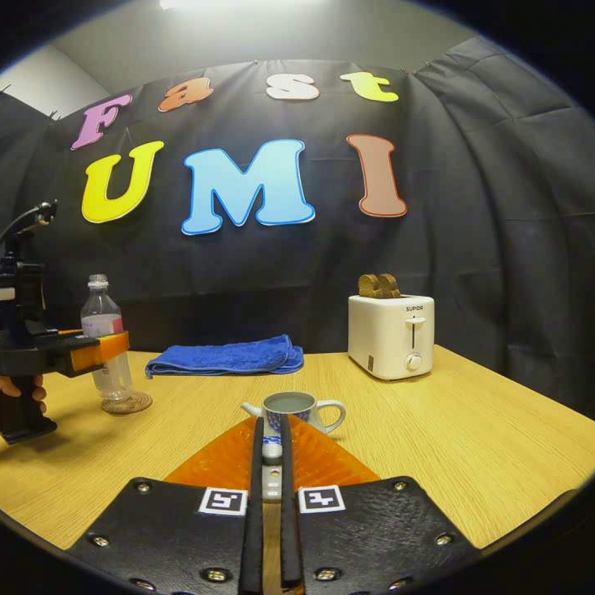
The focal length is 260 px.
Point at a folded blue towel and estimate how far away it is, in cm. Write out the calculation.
Position in the image: (226, 358)
Edges: (155, 358), (303, 353)
Span in pixels = sqrt((303 - 155)**2 + (358 - 353)**2) = 148 px
Physical span ~ 34.8 cm
Depth = focal length * physical span / span in pixels = 260 * 34.8 / 148 = 61.1 cm
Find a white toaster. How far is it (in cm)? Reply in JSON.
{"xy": [392, 335], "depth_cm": 42.2}
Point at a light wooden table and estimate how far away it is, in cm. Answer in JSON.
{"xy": [466, 430], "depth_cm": 22.3}
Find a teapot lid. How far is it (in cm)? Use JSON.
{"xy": [273, 450], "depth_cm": 10.1}
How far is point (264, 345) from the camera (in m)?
0.647
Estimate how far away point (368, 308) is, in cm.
48.6
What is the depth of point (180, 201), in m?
0.672
